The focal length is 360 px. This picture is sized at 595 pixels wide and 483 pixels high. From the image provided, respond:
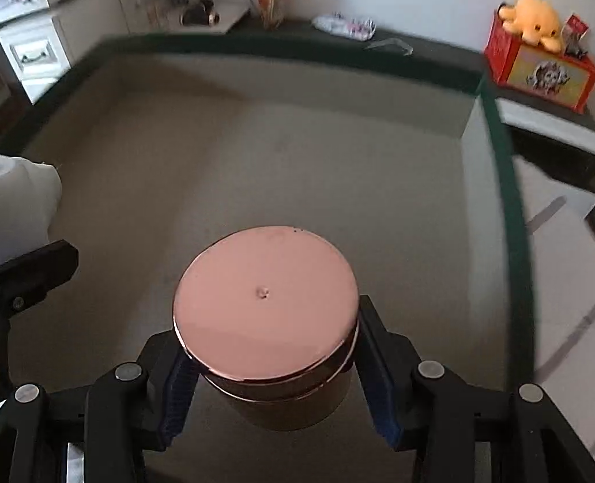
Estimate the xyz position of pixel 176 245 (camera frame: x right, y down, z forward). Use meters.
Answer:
(-0.061, 0.003, 0.174)

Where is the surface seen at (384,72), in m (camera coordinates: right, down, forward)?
(0.055, -0.103, 0.198)

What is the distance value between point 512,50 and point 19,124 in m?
1.015

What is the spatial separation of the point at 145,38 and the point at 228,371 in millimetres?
237

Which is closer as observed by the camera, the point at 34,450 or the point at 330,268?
the point at 34,450

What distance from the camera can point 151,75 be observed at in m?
0.231

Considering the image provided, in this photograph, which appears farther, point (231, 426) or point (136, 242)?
point (136, 242)

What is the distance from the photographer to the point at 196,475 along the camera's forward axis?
115 millimetres

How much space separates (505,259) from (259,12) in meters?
1.083

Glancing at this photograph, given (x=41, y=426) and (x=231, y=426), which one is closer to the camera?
(x=41, y=426)

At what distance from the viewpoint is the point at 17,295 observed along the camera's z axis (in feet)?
0.305

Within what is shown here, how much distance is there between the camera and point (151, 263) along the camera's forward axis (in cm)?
16.8

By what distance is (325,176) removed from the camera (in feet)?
0.657

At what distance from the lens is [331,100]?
222 millimetres

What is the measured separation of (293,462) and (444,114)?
213 mm

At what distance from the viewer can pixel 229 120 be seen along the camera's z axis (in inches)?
8.92

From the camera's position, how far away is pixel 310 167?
20.4 centimetres
